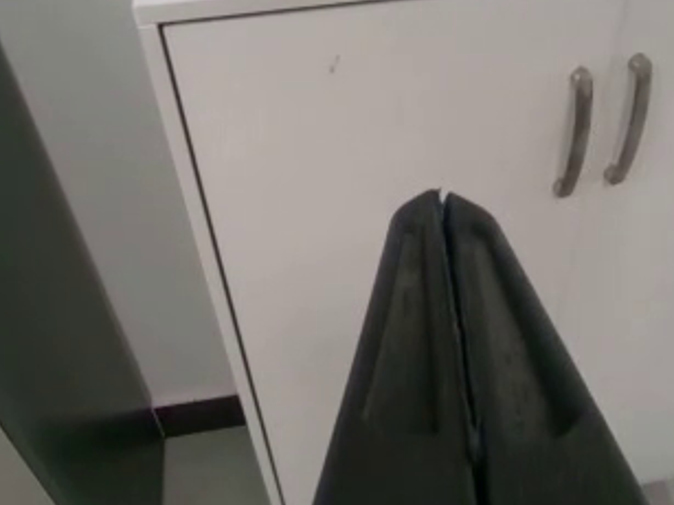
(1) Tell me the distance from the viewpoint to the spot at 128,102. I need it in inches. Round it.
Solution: 29 inches
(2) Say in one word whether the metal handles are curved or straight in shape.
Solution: Curved
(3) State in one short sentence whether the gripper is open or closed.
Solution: The gripper is closed.
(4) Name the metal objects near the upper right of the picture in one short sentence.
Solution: They are two cabinet door handles.
